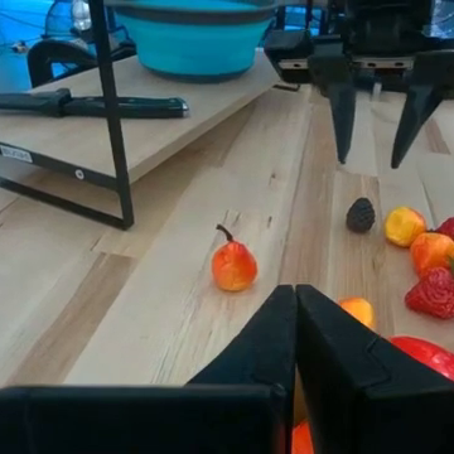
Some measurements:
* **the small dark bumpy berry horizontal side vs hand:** right
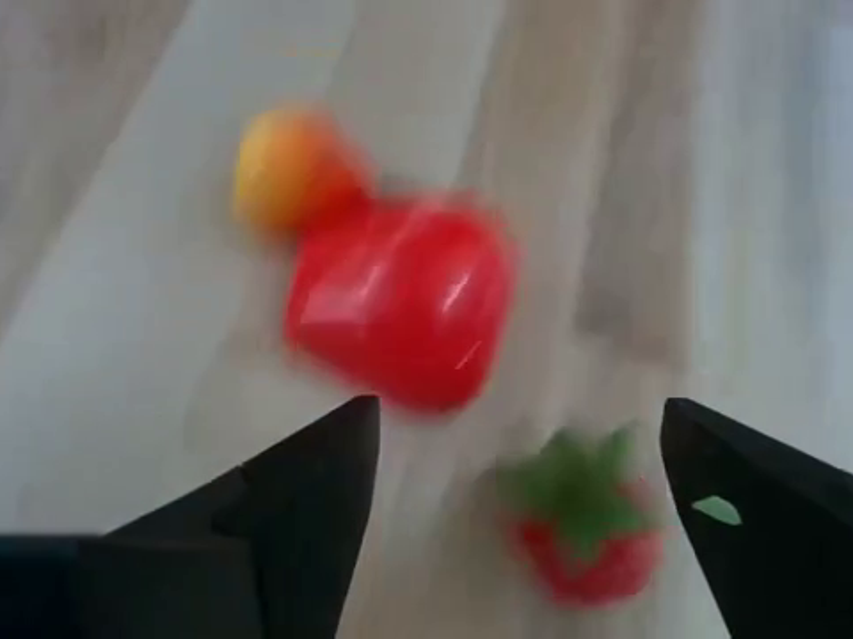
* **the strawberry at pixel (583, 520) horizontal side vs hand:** right
